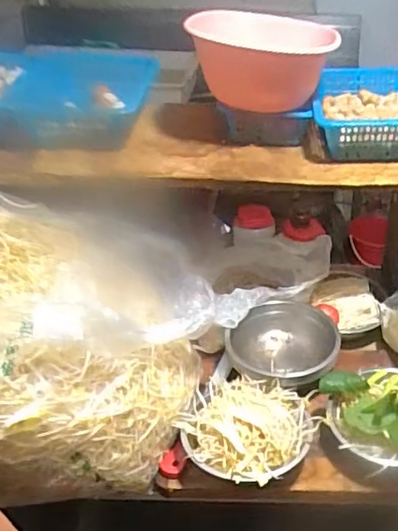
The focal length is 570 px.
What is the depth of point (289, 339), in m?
0.916
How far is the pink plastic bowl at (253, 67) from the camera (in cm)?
91.4
